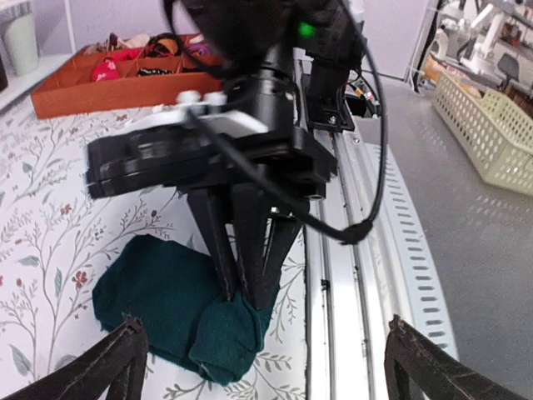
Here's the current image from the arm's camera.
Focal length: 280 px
Operator: Relative to my gripper, is the dark teal sock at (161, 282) on the left or the right?
Robot: left
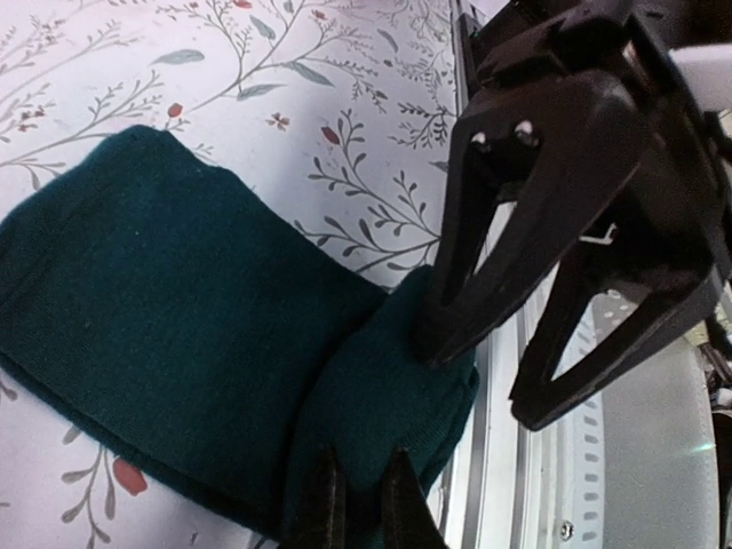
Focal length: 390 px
Operator: Relative to my gripper, is the dark teal sock at (172, 315) on the left or the right?
Robot: left
